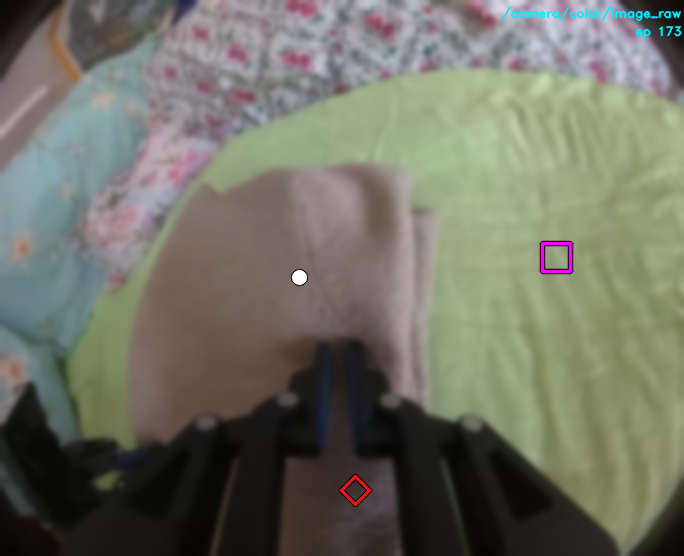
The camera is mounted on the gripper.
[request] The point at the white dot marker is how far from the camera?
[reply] 12.9 centimeters
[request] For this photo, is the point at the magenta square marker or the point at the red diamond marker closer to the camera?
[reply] The point at the red diamond marker
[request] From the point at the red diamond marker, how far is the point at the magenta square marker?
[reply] 17.3 centimeters
